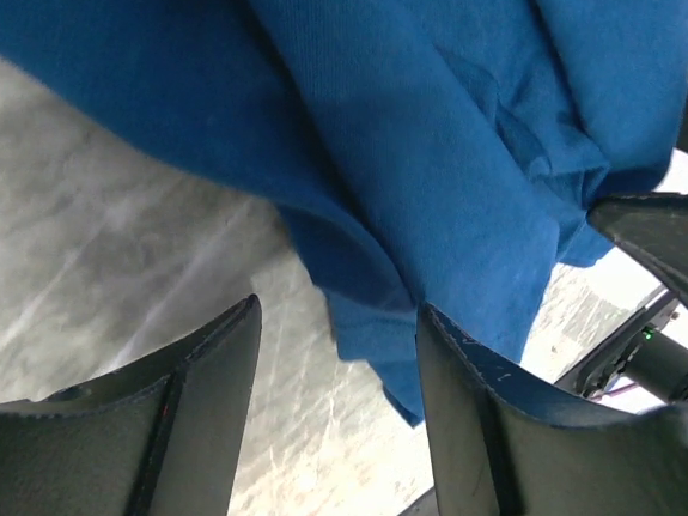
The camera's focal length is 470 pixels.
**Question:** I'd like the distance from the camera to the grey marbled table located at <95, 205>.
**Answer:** About 0.112 meters.

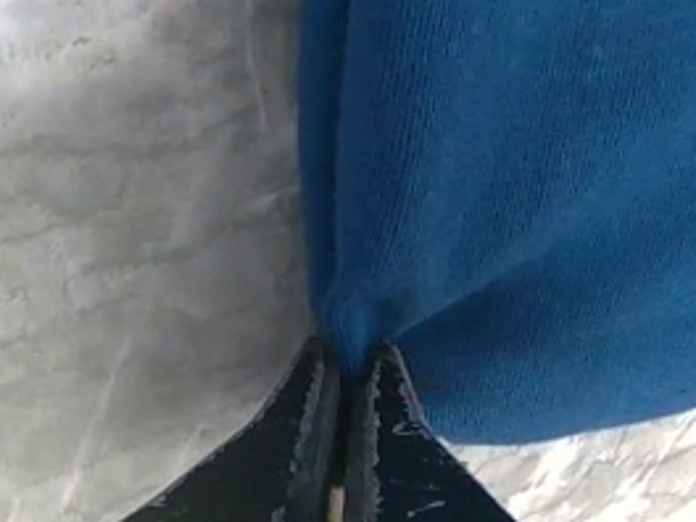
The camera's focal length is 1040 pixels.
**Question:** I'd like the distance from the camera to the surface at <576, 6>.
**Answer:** About 0.130 meters.

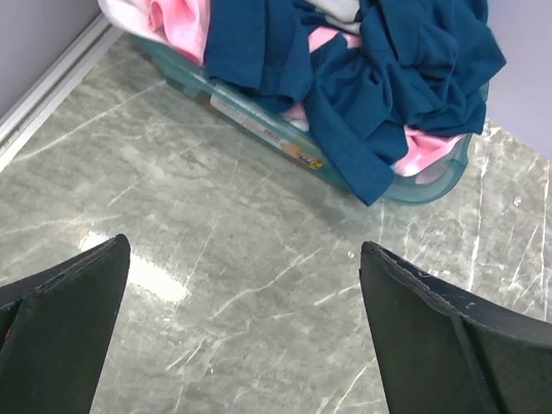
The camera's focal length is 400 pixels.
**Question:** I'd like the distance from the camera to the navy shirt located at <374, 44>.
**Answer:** About 0.336 meters.

